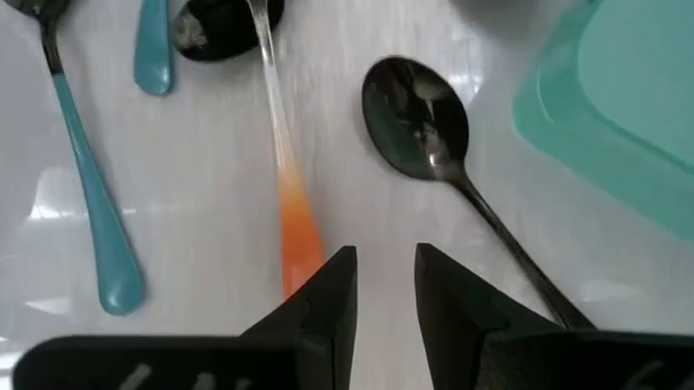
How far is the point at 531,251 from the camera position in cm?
15.6

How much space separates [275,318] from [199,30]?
0.13m

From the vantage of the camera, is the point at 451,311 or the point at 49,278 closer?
the point at 451,311

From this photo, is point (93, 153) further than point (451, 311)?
Yes

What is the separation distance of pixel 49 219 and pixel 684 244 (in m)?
0.28

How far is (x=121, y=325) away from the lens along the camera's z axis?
0.17 meters

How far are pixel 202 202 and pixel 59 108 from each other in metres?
0.08

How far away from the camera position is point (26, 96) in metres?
0.17

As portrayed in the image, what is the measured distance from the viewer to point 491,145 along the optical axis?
0.516 ft

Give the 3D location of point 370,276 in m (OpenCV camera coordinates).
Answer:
(0.010, 0.036, 0.161)

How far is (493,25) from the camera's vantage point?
0.516ft

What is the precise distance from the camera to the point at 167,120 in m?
0.17

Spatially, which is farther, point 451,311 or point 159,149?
point 159,149

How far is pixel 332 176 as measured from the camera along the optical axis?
6.39 inches

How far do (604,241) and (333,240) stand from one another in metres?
0.11

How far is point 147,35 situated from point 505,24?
158 mm

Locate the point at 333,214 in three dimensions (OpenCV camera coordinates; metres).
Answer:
(-0.006, 0.009, 0.162)

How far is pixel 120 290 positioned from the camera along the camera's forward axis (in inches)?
6.62

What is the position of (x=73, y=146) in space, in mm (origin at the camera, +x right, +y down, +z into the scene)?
(-127, -23, 170)

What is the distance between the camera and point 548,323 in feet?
0.21

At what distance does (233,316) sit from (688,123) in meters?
0.21
